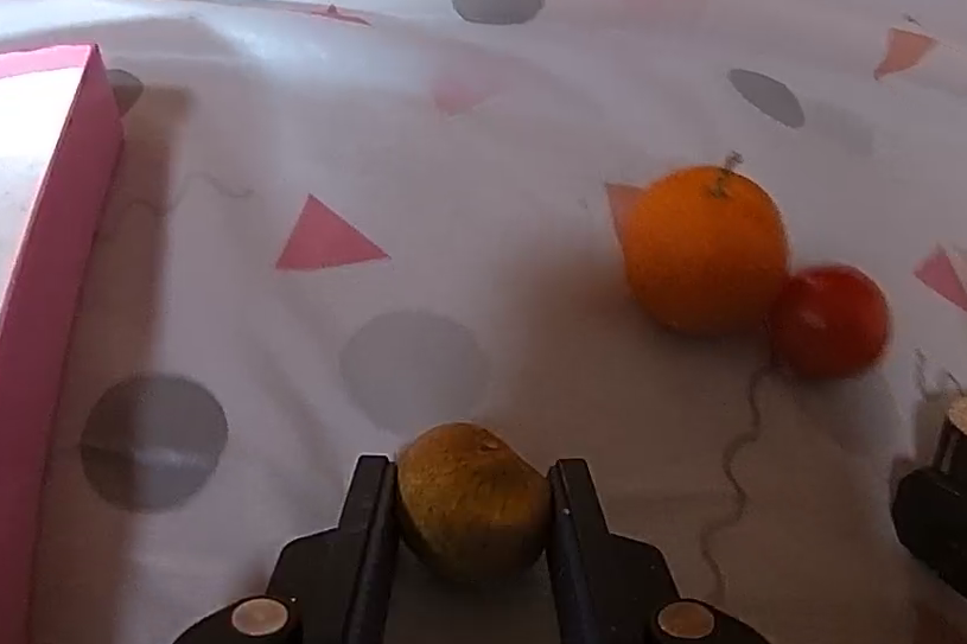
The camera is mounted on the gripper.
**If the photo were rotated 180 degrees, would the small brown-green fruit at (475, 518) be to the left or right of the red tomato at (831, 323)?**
Right

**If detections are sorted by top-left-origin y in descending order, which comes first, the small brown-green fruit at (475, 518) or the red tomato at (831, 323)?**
The small brown-green fruit

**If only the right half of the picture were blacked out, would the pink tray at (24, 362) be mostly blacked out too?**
No

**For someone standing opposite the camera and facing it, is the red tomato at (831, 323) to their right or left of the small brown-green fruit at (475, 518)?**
Left

